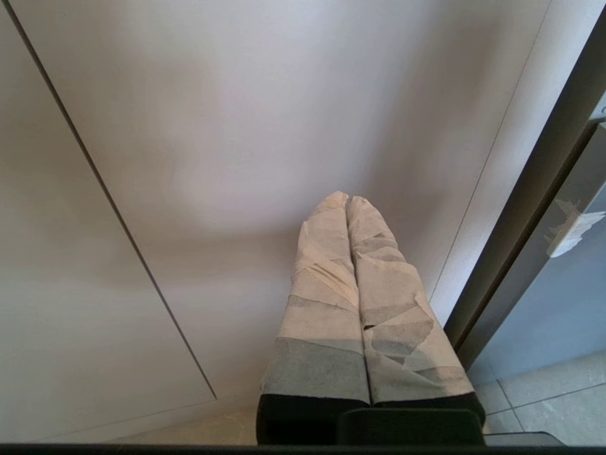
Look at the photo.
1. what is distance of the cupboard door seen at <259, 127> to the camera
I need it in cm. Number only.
41.7
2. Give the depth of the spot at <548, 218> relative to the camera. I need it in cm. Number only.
58.9
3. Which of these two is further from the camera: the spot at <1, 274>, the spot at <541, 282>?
spot at <541, 282>
